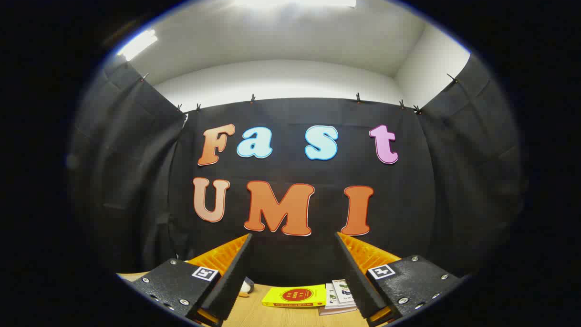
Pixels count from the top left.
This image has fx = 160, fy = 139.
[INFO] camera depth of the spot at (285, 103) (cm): 105.2
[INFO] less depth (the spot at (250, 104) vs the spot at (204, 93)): spot at (250, 104)
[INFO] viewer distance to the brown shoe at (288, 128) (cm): not in the image
